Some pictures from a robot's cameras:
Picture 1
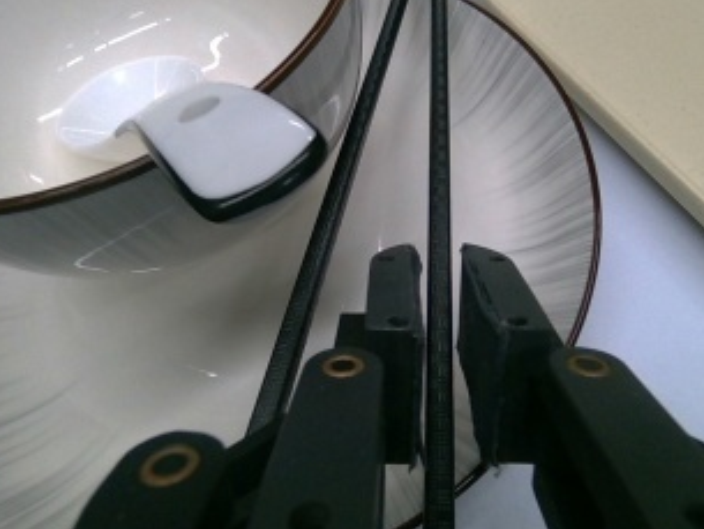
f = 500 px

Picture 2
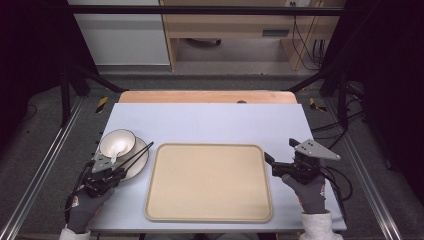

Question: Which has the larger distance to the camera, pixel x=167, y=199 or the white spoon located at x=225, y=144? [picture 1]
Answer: Pixel x=167, y=199

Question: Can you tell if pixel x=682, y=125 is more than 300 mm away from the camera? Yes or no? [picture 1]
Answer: No

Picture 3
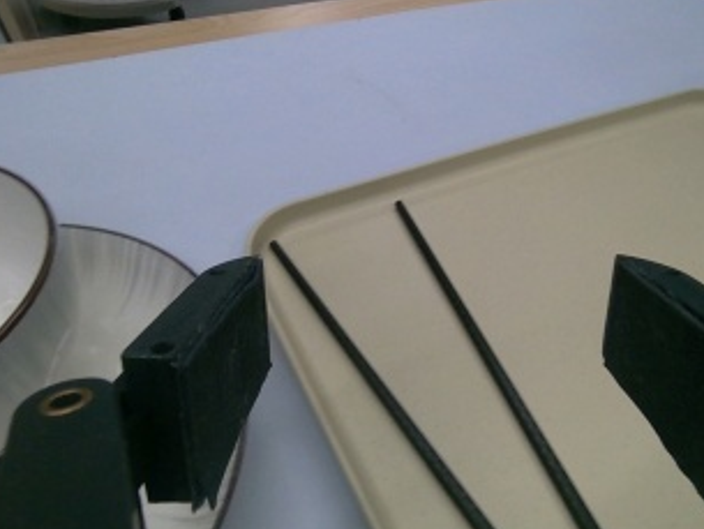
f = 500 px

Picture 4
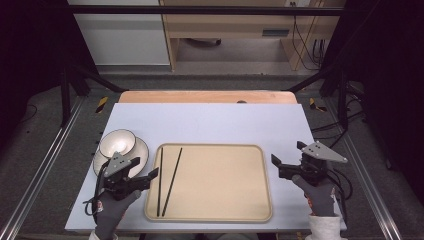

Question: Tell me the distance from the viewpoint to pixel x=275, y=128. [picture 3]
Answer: Approx. 318 mm

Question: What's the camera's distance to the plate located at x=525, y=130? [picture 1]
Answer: Approx. 139 mm

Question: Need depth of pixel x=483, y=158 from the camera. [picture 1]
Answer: Approx. 148 mm

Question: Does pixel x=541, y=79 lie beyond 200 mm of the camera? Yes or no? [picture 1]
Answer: No

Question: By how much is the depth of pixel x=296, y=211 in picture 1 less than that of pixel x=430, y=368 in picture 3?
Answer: 53 mm

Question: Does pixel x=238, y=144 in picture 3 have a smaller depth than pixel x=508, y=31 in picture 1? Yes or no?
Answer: No

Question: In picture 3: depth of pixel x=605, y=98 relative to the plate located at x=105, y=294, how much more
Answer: Approx. 153 mm

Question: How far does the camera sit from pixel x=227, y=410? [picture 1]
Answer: Approx. 130 mm

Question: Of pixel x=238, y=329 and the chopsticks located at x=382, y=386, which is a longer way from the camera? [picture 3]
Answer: The chopsticks located at x=382, y=386

